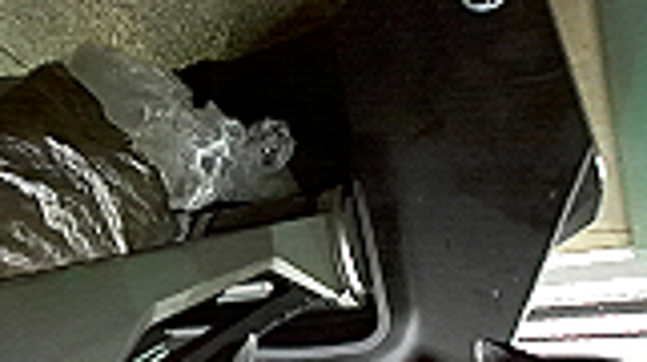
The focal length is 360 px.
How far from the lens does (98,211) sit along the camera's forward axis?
0.25 meters

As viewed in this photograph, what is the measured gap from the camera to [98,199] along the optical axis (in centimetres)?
25.1

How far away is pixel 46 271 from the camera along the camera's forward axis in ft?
0.43

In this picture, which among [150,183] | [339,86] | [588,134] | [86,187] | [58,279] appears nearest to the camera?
[58,279]

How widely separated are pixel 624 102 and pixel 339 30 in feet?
1.45

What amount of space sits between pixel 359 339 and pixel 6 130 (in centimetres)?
35.2

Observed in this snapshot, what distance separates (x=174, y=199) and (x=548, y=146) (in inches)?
14.47

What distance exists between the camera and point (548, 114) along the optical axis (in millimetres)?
362

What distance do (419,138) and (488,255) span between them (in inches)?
5.61

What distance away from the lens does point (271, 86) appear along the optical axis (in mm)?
494

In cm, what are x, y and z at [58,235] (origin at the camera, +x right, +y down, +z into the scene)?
(-16.4, 3.4, 22.2)

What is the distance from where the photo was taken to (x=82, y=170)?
257mm

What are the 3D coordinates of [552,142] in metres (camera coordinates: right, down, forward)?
(0.227, -0.038, 0.360)

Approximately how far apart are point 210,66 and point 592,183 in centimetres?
53.2

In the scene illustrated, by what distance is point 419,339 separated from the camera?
387mm

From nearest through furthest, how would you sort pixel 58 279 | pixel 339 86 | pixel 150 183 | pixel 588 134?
pixel 58 279, pixel 150 183, pixel 588 134, pixel 339 86

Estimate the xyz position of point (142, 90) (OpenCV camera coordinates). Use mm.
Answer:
(-172, -86, 341)

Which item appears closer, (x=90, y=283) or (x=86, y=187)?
(x=90, y=283)

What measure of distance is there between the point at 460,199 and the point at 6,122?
1.297 feet

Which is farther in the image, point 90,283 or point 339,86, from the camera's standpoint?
point 339,86

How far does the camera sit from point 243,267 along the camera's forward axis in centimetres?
23.6

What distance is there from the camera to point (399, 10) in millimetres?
423

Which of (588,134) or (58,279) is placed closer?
(58,279)
